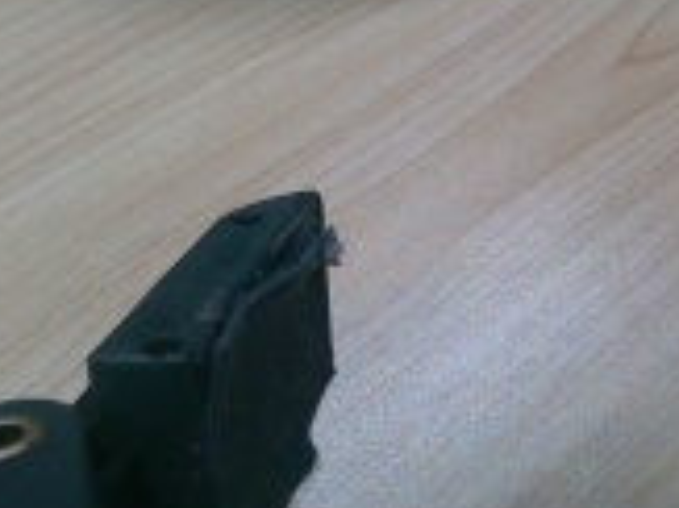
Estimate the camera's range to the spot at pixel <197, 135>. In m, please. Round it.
roughly 0.18 m

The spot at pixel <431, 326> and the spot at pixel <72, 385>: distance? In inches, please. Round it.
roughly 2 in

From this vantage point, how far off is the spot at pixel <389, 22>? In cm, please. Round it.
roughly 19 cm

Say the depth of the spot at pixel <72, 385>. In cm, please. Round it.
roughly 15 cm

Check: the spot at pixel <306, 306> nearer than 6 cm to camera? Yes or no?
no

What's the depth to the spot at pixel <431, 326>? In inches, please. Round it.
roughly 6 in

